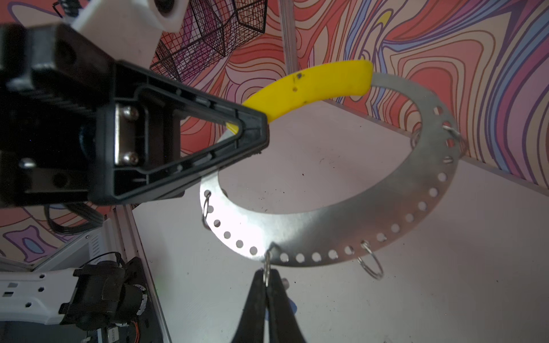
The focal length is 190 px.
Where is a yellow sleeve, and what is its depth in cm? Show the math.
Pixel: (309, 89)
Edge pixels: (303, 70), (312, 102)
Size in the image = √((312 − 303)² + (102 − 70)²) = 33 px
Actual size ≈ 1.7 cm
Distance = focal length × actual size / size in the image = 190 × 1.7 / 33 = 9.8 cm
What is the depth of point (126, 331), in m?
0.382
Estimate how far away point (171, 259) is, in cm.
46.3
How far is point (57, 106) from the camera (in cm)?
8.5
